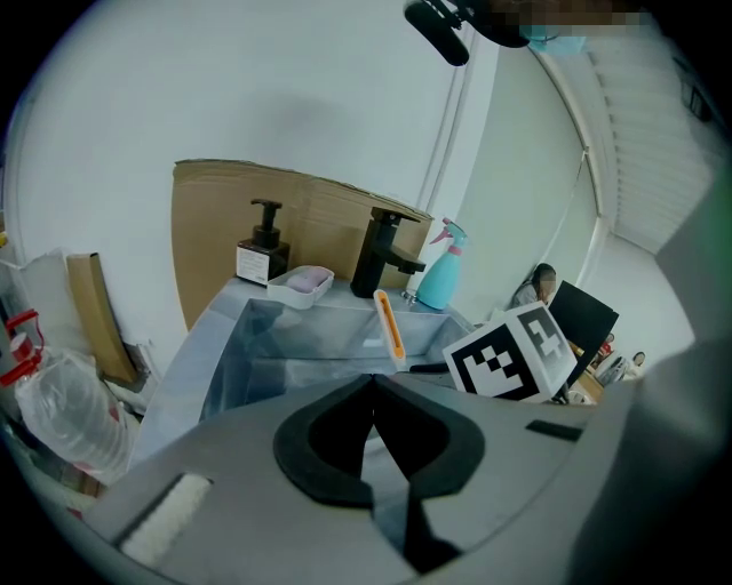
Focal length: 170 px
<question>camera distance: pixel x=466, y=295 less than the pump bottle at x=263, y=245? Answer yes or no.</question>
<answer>no</answer>
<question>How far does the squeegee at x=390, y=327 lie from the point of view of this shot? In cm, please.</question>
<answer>Roughly 28.8 centimeters from the viewpoint.</answer>
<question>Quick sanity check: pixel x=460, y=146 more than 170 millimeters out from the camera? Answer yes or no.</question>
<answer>yes</answer>
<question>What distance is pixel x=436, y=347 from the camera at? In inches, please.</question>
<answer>Roughly 16.0 inches from the viewpoint.</answer>
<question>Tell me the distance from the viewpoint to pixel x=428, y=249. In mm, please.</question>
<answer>431 millimeters or so.</answer>
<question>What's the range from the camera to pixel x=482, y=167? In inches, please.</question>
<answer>Its depth is about 22.5 inches.</answer>
